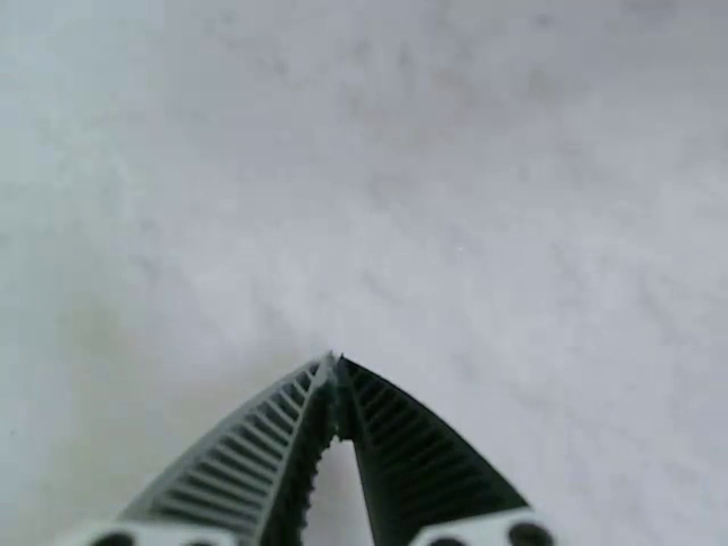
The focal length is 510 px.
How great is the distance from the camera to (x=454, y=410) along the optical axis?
0.136 m

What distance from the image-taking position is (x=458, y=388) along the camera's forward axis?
0.136 metres

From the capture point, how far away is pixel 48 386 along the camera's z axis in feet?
0.531

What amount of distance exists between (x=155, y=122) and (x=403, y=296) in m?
0.100

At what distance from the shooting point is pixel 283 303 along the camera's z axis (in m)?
0.150

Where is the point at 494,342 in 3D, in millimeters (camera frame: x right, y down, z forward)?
(34, 19, 136)

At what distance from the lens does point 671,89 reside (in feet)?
0.443

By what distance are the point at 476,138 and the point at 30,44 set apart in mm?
163

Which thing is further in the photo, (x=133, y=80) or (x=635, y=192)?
(x=133, y=80)

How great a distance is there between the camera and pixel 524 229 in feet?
0.453

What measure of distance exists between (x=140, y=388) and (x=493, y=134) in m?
0.128

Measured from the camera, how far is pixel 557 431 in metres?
0.130

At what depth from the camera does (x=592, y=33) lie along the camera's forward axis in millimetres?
141

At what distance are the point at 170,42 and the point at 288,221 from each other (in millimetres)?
77

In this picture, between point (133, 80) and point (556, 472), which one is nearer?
point (556, 472)

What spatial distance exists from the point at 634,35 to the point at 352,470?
13.9 centimetres

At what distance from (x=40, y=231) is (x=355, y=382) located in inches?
4.89

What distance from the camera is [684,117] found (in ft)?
0.438

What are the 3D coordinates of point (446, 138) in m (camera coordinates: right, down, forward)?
(0.023, -0.038, 0.146)

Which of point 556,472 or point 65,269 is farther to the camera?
point 65,269

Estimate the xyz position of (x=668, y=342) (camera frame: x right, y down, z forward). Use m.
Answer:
(0.075, 0.018, 0.127)
